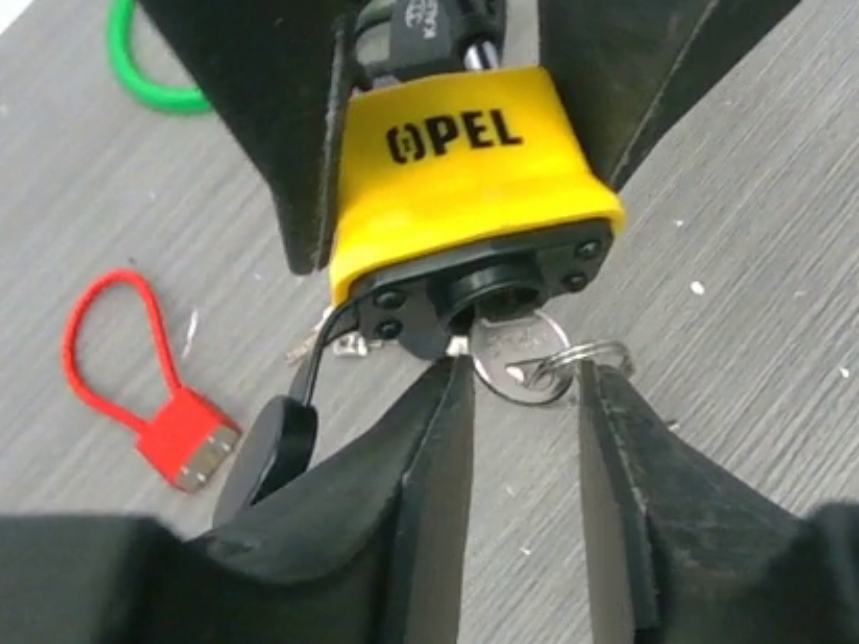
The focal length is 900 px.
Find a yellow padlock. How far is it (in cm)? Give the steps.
Pixel: (463, 169)
Endpoints: (339, 202), (577, 140)
Size in pixels = √((577 - 339)² + (202 - 140)²) = 246 px
Physical size ≈ 4.0 cm
Depth = focal length · physical size / size in pixels = 900 · 4.0 / 246 = 14.6 cm
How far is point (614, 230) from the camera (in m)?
0.152
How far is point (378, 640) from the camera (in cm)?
7.4
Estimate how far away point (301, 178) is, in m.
0.129
